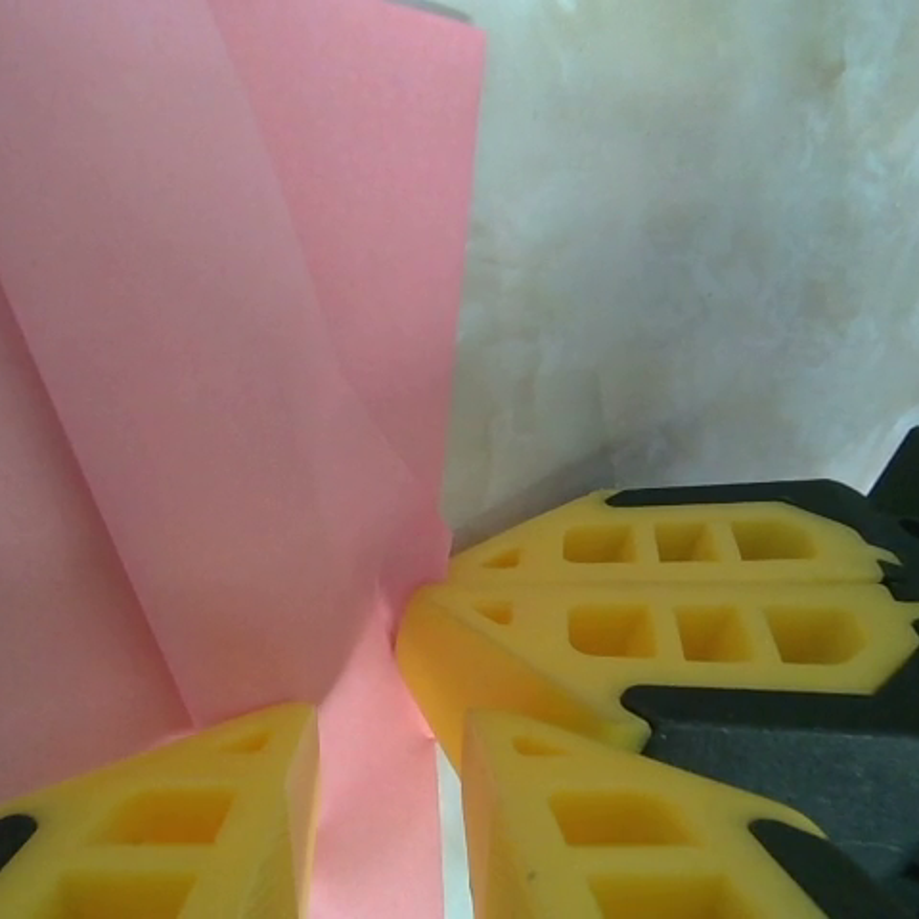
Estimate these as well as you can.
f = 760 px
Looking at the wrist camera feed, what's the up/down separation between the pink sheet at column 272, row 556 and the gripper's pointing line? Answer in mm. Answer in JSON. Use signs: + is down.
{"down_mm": -19}
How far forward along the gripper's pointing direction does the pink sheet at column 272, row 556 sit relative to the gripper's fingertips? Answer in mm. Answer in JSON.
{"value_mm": 13}
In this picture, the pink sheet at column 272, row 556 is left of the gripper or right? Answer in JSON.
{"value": "left"}
